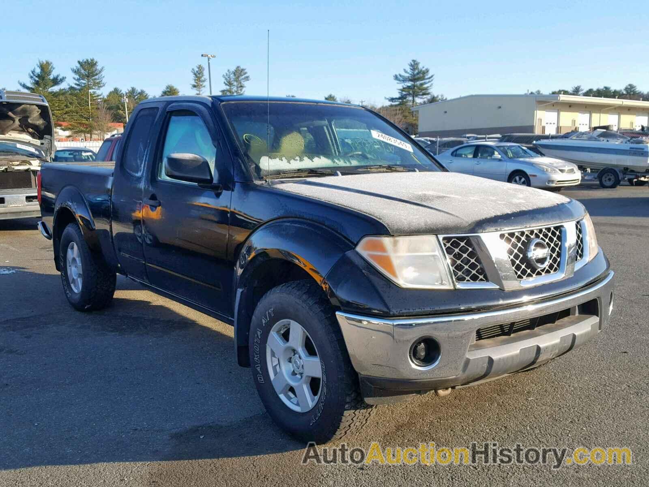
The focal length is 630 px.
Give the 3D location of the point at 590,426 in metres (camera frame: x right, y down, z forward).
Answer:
(1.45, 0.99, 3.42)

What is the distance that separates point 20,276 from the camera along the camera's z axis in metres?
7.68

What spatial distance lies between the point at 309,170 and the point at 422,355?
64.5 inches

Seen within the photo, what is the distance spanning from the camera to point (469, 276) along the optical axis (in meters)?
2.91

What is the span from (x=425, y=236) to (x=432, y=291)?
26 cm

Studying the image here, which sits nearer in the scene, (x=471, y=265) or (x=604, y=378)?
(x=471, y=265)

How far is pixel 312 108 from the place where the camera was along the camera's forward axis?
4574 mm

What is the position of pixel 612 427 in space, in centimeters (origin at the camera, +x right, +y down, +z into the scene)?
(155, 99, 339)

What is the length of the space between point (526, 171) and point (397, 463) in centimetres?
1568

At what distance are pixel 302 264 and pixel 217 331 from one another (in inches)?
98.6

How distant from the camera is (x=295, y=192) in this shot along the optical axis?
136 inches

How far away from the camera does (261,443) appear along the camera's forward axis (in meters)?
3.35

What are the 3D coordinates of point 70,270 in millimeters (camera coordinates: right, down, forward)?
(-2420, 261, 5996)

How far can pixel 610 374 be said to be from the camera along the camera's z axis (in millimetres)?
4152

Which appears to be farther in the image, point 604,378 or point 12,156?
point 12,156

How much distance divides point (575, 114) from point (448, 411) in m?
57.4

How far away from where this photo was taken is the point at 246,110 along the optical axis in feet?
13.9

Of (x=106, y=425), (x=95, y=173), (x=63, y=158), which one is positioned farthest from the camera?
(x=63, y=158)

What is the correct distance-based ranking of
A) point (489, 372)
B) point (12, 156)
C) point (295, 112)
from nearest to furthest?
1. point (489, 372)
2. point (295, 112)
3. point (12, 156)

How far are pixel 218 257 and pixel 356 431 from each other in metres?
1.39

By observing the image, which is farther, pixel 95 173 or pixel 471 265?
pixel 95 173

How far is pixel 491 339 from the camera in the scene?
9.75 ft

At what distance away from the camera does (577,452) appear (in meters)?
3.17
